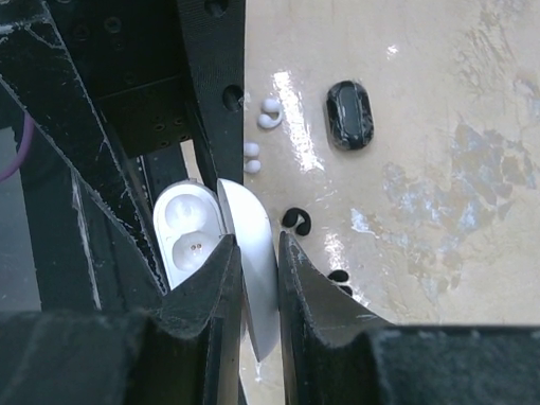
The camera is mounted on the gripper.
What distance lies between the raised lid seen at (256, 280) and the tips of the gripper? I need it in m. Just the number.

0.018

